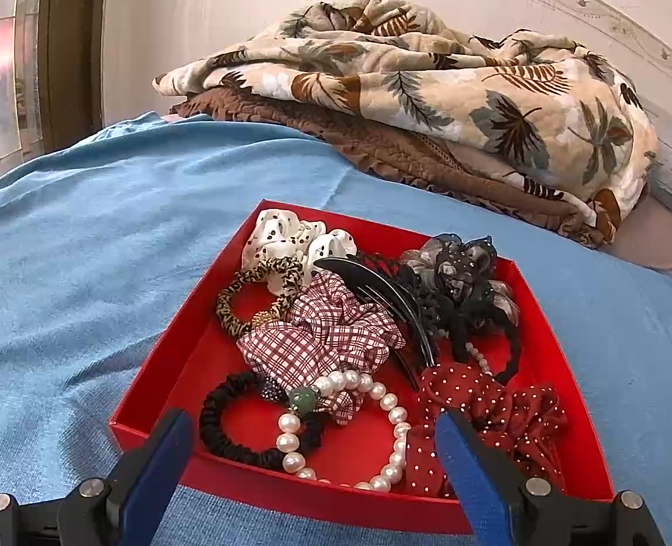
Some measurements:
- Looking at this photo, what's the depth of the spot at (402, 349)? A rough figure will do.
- 21cm
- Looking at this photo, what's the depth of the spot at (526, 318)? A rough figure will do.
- 26cm
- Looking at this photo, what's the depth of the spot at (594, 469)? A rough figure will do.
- 13cm
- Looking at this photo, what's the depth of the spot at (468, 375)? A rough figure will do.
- 17cm
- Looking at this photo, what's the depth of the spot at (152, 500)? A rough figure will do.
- 7cm
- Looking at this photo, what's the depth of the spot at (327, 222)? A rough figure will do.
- 31cm
